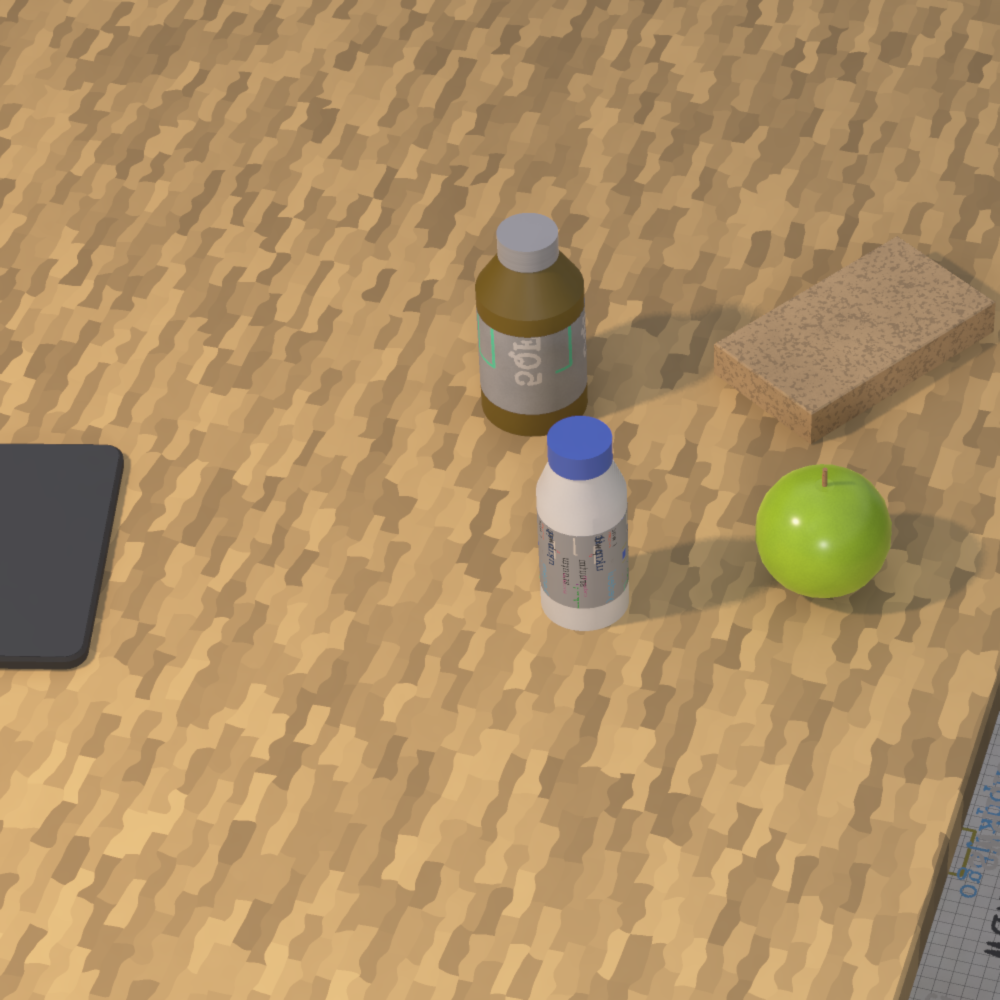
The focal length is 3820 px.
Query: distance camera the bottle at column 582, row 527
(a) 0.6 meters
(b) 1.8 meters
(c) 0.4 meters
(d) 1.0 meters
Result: (b)
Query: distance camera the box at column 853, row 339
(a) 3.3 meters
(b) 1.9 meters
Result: (b)
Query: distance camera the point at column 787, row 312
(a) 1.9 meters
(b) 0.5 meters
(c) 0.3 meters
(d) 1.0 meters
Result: (a)
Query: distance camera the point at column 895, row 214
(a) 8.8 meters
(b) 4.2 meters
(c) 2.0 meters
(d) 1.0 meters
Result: (c)
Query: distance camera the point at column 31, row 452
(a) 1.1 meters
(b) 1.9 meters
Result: (b)
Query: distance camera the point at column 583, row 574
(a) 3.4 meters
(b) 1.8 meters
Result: (b)
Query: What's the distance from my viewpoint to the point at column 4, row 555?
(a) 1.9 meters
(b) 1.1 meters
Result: (a)
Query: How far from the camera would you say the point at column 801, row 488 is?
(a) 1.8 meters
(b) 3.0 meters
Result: (a)
